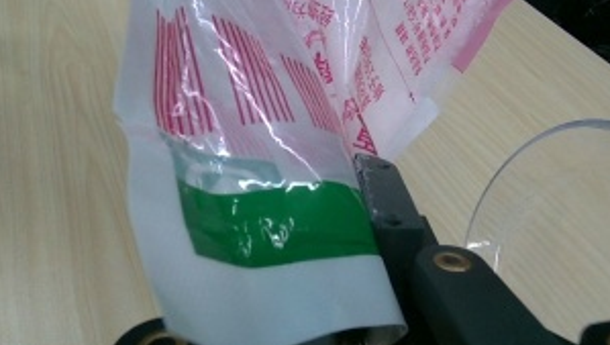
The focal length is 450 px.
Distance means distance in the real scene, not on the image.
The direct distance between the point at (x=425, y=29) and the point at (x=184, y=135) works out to 4 in.
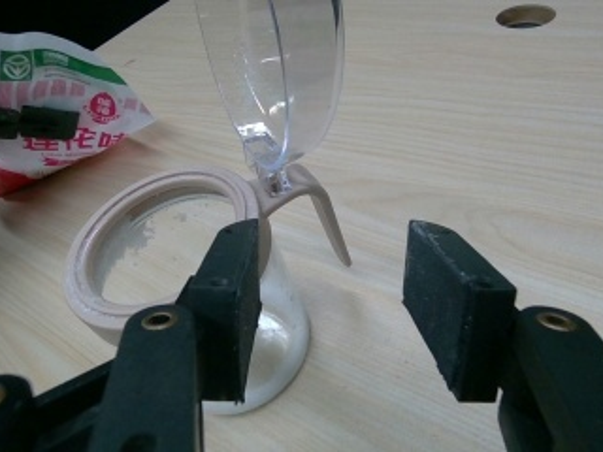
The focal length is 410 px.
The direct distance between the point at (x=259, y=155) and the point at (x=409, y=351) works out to 5 in.
